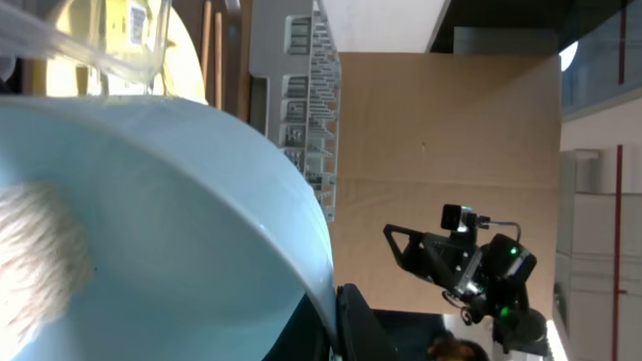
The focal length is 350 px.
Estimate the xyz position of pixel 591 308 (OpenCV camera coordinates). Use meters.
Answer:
(2.249, 1.063, 2.788)

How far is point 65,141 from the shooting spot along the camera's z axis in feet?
0.341

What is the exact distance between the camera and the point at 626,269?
2.672 meters

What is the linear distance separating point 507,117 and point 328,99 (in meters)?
0.559

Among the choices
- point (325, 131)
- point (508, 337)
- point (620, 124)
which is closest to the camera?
point (508, 337)

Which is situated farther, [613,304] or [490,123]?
[613,304]

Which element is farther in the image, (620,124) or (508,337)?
(620,124)

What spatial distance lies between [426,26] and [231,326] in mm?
953

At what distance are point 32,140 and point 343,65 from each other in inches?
42.40

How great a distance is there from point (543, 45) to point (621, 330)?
2.947 m

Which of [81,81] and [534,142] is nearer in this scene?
[81,81]

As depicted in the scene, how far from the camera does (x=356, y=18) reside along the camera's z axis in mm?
877

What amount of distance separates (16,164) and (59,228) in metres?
0.027

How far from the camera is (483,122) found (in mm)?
1055

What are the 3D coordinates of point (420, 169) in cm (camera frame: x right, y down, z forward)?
(31.3, -3.5, 107.4)

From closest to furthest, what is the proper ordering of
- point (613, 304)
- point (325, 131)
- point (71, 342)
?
point (71, 342) → point (325, 131) → point (613, 304)

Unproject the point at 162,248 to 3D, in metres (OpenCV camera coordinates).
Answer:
(-0.062, 0.027, 0.136)

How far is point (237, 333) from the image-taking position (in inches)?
5.42

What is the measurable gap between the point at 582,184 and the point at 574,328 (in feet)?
4.044

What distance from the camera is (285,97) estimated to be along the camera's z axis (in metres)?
0.555

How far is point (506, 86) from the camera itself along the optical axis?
3.441ft

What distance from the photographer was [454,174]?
1062 millimetres

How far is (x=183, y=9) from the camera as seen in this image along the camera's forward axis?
13.98 inches
